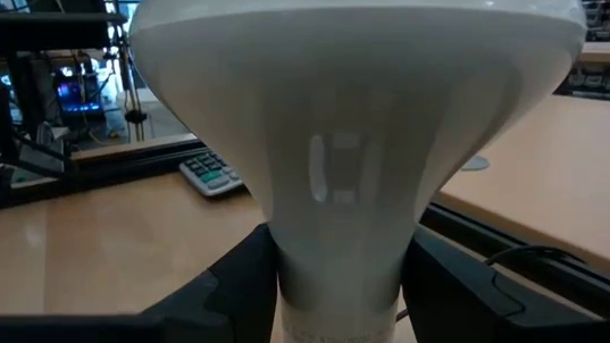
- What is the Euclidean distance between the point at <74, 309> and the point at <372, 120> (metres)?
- ~0.270 metres
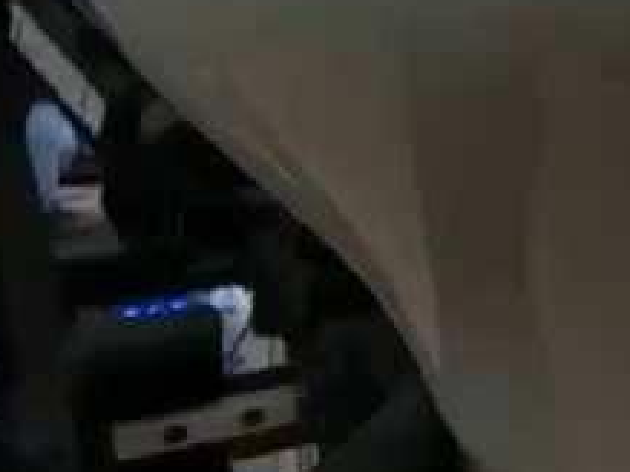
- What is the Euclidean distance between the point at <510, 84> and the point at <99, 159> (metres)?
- ~0.381 metres
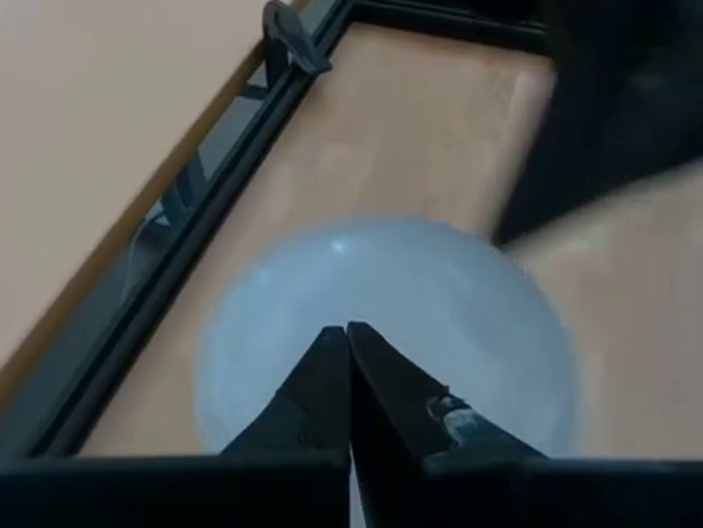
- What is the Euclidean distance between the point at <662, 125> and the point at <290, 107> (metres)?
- ~0.345 metres
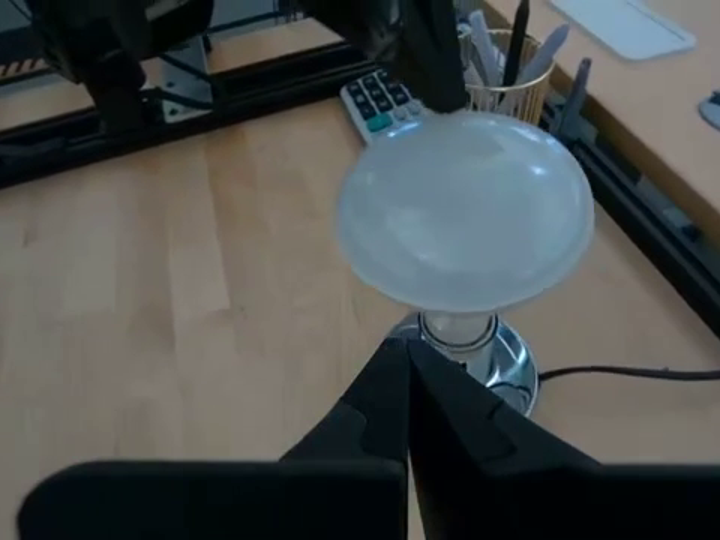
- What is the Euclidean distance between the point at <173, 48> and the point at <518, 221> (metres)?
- ~0.150 metres
